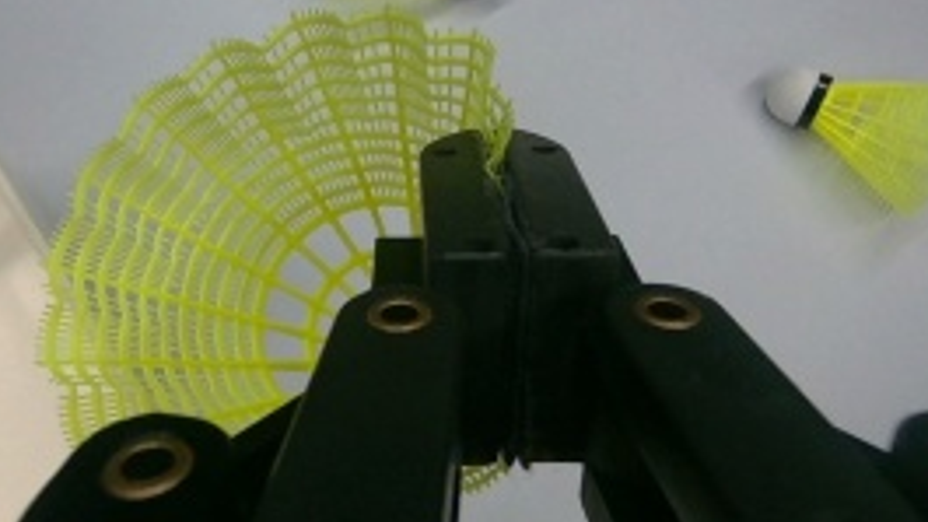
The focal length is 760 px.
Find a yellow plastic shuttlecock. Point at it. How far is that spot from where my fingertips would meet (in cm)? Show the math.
Where the fingertips would meet: pixel (467, 191), depth ≈ 10.8 cm
Yellow plastic shuttlecock: pixel (901, 127), depth ≈ 32.9 cm
Forward = object depth - fingertip depth = 32.9 - 10.8 = 22.1 cm
Right of the fingertips ≈ 19.9 cm
Down from the fingertips ≈ -3.7 cm
Distance = √(forward² + right² + down²) = √(22.1² + 19.9² + (-3.7)²) = 30.0 cm
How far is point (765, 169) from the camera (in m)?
0.354
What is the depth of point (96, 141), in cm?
30.0
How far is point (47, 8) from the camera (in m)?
0.315
